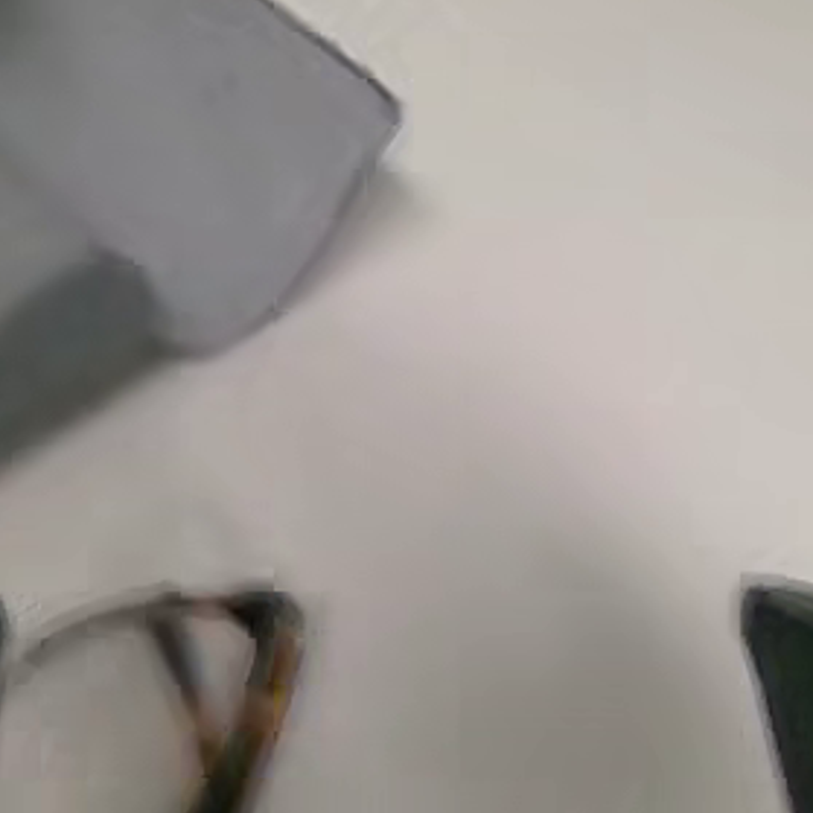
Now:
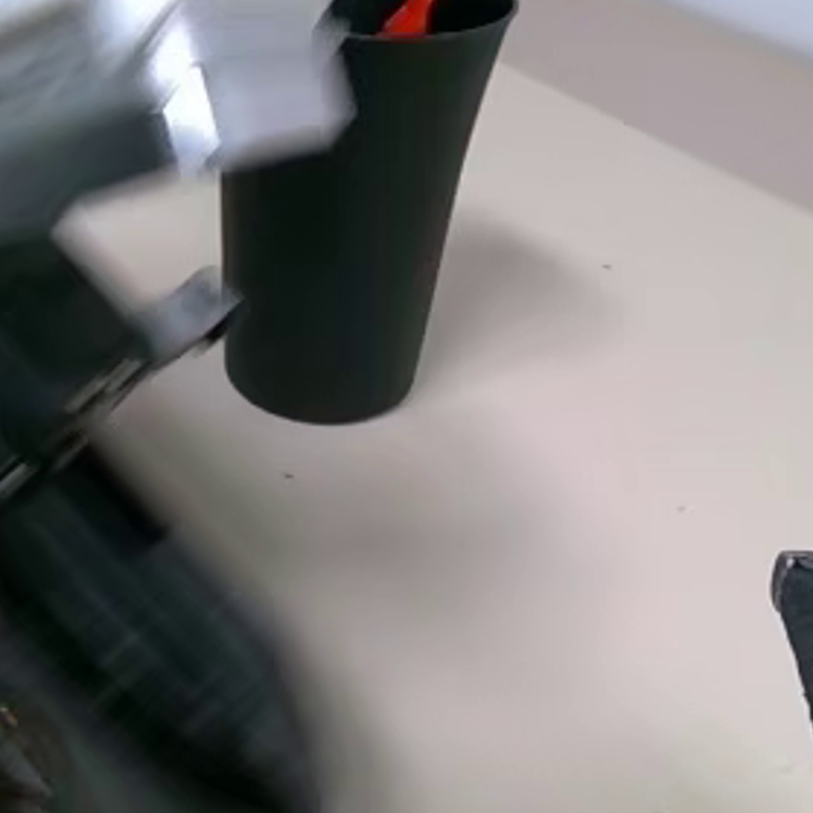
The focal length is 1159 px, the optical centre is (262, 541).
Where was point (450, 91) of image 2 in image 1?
out of view
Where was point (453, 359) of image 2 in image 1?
out of view
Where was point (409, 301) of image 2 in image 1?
out of view
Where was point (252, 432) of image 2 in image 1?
out of view
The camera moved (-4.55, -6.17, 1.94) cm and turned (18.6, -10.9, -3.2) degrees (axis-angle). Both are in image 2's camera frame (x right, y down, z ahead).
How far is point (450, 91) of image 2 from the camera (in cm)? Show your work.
Same point in image 1: out of view, so can't triangulate
Depth by eye ≈ 28.7 cm
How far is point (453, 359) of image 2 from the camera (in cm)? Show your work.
Same point in image 1: out of view, so can't triangulate
Depth by eye ≈ 38.1 cm
